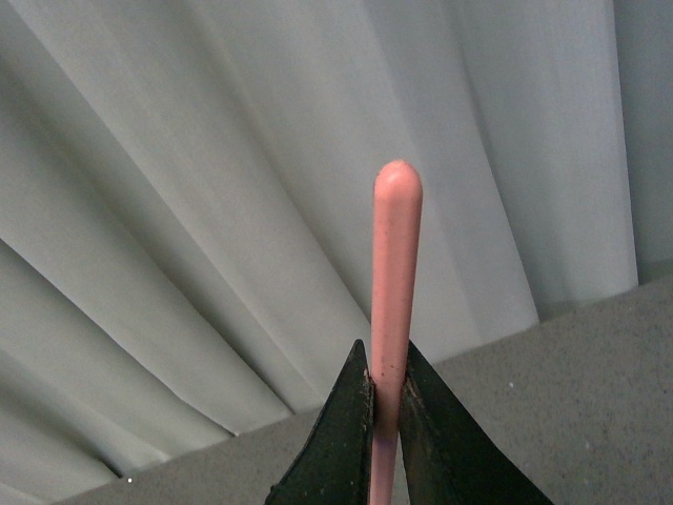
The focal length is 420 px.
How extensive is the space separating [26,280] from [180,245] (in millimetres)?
136

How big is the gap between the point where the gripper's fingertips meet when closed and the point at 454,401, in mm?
27

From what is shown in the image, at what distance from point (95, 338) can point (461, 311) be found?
0.373 m

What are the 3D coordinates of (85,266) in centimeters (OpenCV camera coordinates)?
(-20.9, 0.8, 34.7)

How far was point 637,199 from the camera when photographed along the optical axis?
0.444m

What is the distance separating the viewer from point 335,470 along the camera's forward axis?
6.1cm

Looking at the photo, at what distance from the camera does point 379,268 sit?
7.3 centimetres

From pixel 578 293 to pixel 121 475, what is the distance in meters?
0.637

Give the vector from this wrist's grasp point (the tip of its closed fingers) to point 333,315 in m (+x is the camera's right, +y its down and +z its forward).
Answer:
(-0.011, 0.035, 0.316)

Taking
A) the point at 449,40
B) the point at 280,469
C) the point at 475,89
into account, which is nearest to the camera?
the point at 449,40

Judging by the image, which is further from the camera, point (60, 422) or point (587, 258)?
point (60, 422)

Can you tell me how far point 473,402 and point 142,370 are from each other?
35.0 centimetres

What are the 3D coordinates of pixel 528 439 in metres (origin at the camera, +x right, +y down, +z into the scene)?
(0.173, 0.164, 0.375)

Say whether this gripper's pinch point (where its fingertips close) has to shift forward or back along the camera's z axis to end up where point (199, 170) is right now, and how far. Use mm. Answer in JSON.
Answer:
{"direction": "forward", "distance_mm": 209}

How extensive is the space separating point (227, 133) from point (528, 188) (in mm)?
284

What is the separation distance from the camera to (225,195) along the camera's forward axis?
1.064ft

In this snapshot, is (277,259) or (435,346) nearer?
(277,259)

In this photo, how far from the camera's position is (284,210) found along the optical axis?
35.5cm

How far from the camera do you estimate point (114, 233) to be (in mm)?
361

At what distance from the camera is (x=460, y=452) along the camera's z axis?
0.065m

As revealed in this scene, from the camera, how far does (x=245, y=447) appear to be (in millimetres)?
509

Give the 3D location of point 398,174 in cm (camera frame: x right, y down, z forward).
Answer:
(1.0, -1.3, 6.5)

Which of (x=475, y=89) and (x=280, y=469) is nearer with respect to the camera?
(x=475, y=89)

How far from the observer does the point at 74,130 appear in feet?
1.086

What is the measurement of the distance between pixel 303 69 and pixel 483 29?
14.4 centimetres

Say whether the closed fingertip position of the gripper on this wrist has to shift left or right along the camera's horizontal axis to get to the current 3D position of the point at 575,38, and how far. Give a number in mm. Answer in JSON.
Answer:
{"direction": "right", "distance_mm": 163}

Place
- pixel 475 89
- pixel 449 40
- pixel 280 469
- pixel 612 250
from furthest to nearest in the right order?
pixel 280 469, pixel 612 250, pixel 475 89, pixel 449 40
